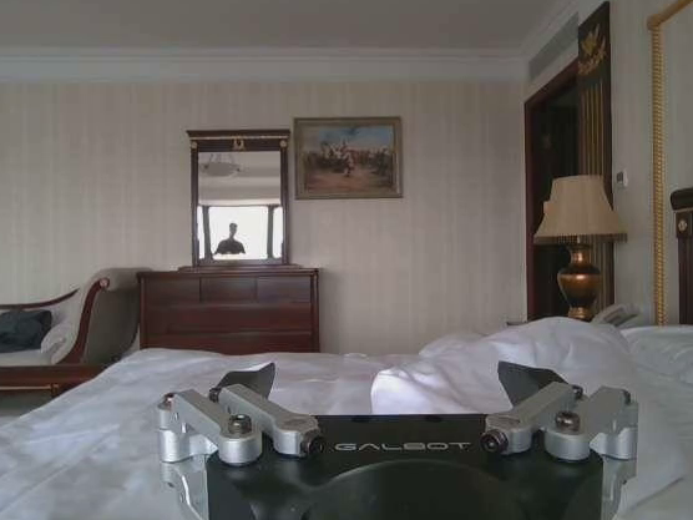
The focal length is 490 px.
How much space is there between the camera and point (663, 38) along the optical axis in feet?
6.822

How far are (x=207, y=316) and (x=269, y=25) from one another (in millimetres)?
1951

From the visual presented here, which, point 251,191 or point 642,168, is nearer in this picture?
point 642,168

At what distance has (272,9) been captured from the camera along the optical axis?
3.049m

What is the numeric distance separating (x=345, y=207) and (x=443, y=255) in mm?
813

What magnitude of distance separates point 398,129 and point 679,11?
6.440 feet

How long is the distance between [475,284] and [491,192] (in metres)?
0.711

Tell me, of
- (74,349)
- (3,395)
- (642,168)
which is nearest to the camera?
(642,168)

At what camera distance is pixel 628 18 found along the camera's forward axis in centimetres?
232.8

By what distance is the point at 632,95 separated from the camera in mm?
2310

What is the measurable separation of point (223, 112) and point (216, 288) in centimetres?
136.1

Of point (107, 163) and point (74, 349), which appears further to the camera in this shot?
point (107, 163)

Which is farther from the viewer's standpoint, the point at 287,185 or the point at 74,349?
the point at 287,185

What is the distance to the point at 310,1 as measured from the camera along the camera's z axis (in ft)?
9.734

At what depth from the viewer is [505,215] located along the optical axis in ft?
12.116

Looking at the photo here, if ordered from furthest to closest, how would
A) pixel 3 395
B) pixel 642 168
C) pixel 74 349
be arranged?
pixel 3 395, pixel 74 349, pixel 642 168

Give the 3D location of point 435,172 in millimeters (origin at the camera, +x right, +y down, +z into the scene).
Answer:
(673, -658, 3686)

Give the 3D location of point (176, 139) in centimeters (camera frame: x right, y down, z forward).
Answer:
(-125.1, -89.1, 364.4)

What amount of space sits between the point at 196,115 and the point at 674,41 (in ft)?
9.792

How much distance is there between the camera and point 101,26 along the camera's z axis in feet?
10.628

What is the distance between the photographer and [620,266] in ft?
7.990

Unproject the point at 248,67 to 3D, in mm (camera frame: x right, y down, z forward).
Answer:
(-723, -1424, 3651)

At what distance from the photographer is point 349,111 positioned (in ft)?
12.046
